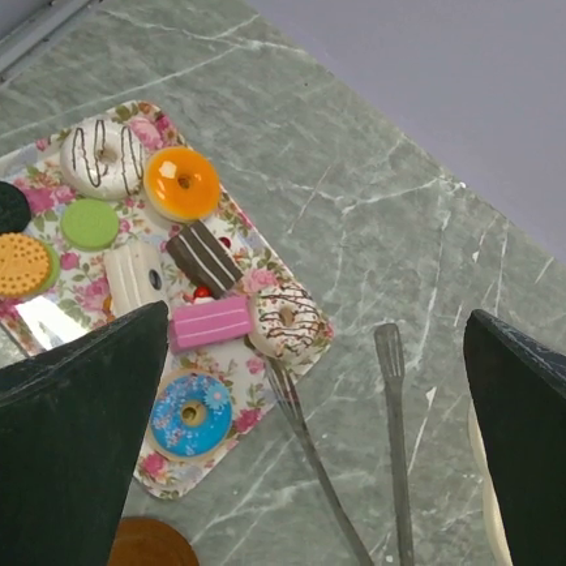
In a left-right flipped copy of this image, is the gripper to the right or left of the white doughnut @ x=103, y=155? left
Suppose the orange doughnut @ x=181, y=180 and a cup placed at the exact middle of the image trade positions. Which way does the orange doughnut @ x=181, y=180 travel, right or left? right
